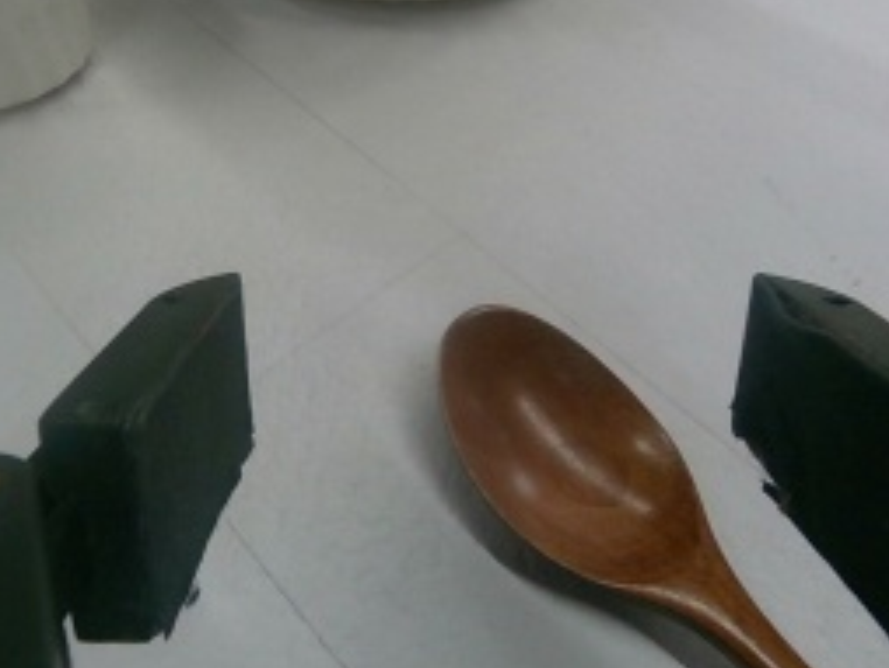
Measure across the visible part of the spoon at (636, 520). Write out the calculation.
True span: about 3.1 cm
Endpoints: (582, 575), (689, 468)
Span in the image = sqrt((689 - 582)^2 + (575 - 468)^2) = 151 px
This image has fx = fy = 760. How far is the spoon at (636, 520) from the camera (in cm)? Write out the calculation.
Depth = focal length * true span / span in the image = 760 * 3.1 / 151 = 15.6 cm
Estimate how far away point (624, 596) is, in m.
0.147
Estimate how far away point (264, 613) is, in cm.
14.2
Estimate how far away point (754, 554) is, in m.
0.157
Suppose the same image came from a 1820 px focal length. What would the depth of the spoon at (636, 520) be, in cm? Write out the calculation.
Depth = focal length * true span / span in the image = 1820 * 3.1 / 151 = 37.4 cm
